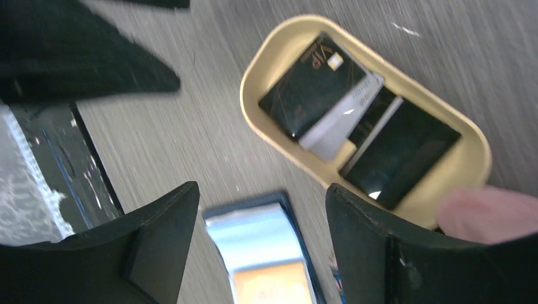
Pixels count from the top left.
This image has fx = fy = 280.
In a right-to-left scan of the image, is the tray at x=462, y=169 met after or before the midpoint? before
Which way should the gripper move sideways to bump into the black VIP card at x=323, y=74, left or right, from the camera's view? right
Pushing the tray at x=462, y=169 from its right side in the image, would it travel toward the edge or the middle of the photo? the middle
